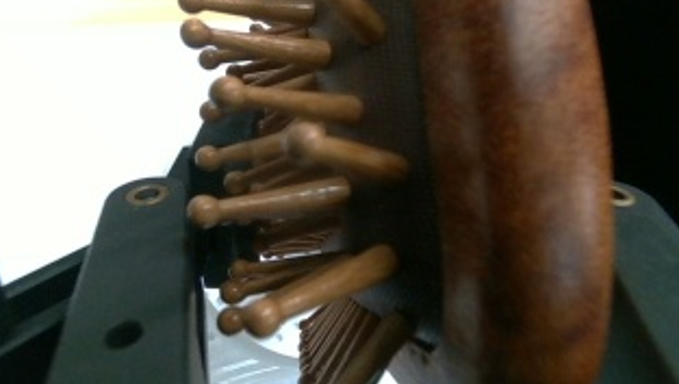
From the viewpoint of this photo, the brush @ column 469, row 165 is 5.3 centimetres away.
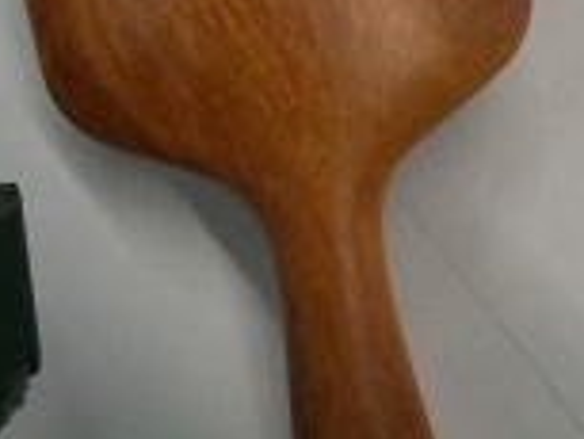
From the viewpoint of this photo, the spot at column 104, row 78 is 11.7 centimetres away.
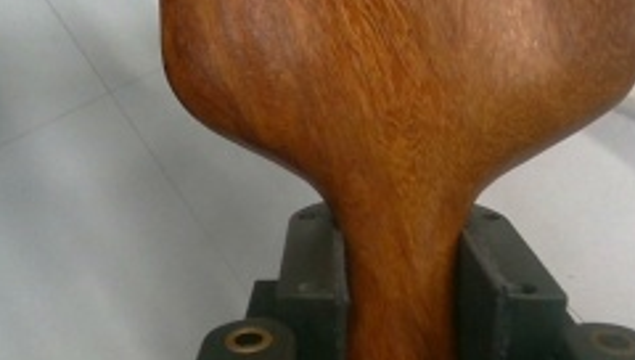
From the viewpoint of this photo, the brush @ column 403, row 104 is 8.3 centimetres away.
